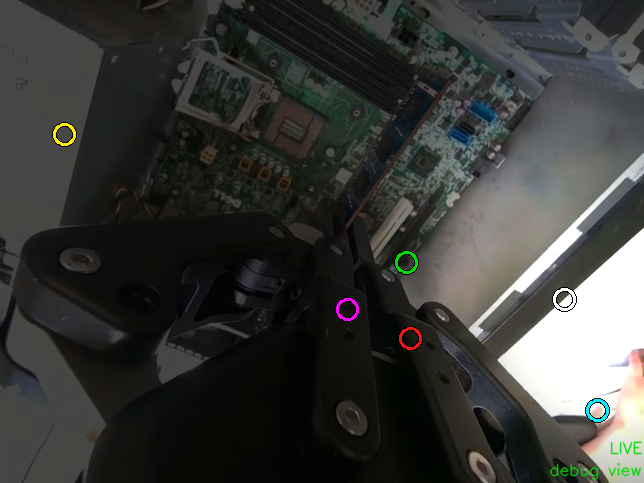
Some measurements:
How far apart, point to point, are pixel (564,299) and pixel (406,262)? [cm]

Roughly 17.8 centimeters.

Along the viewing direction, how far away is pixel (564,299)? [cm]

Depth: 21.9 centimeters.

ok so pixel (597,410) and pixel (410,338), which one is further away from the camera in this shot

Pixel (597,410), it's more distant.

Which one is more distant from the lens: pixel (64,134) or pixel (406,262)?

Pixel (406,262) lies farther out.

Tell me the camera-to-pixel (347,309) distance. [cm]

It's about 9.0 centimeters away.

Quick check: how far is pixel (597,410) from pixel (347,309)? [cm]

I'd say 92.4 centimeters.

